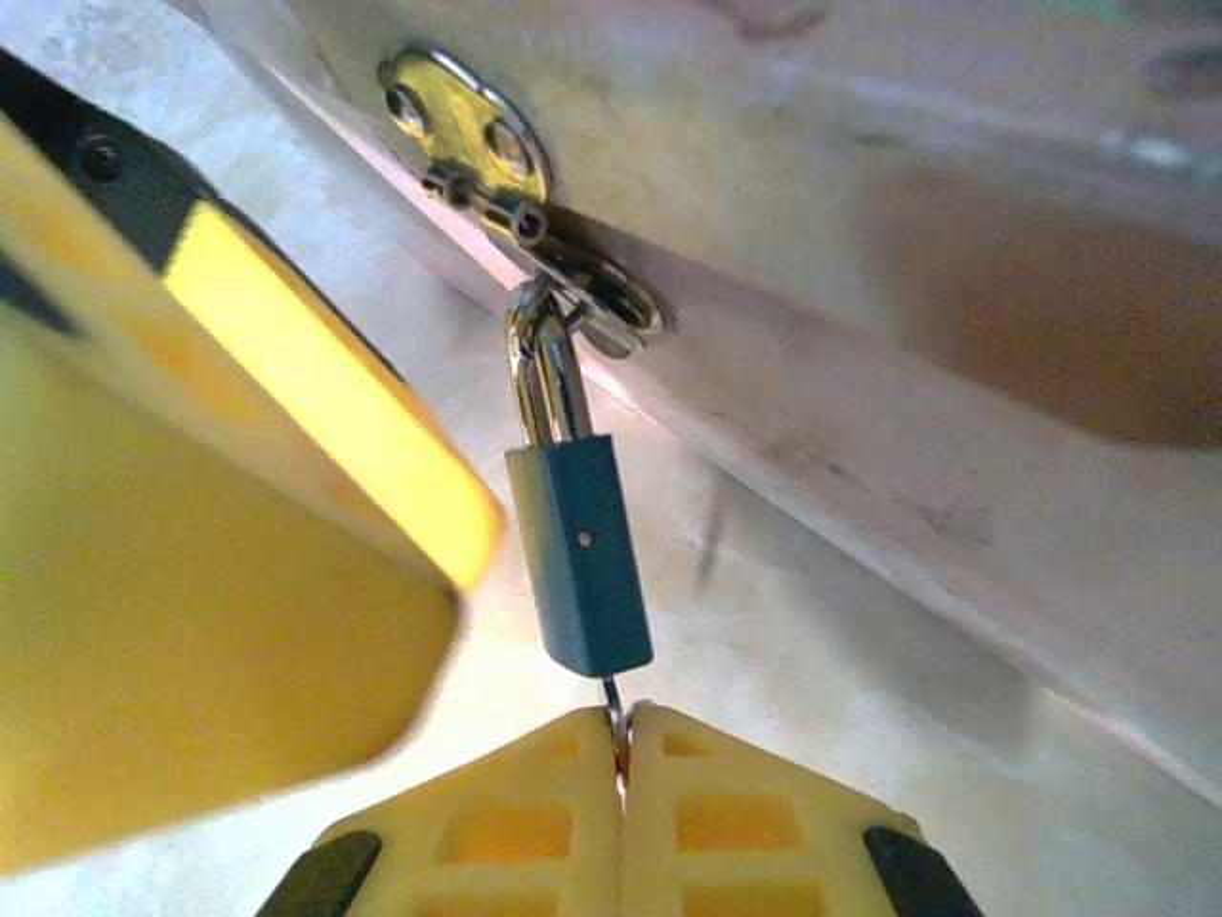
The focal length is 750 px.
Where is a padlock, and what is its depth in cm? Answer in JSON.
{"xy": [566, 476], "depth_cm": 8.3}
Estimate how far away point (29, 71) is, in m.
0.092
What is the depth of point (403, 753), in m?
0.125
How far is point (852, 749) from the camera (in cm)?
10.0
